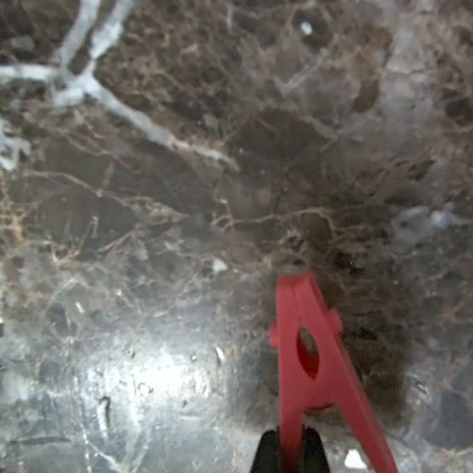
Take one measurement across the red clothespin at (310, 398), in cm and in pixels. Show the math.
Physical size ≈ 1.9 cm
Opposite edges: (280, 410), (359, 380)
Size in pixels = √((359 − 280)² + (410 − 380)²) = 85 px
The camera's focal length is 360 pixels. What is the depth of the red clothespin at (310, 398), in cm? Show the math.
Distance from the camera = focal length × physical size ÷ size in pixels = 360 × 1.9 ÷ 85 = 8.0 cm
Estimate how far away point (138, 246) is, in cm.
10.4
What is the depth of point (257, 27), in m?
0.092
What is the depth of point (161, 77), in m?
0.096
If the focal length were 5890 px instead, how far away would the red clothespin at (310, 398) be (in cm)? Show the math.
Distance from the camera = focal length × physical size ÷ size in pixels = 5890 × 1.9 ÷ 85 = 131.7 cm
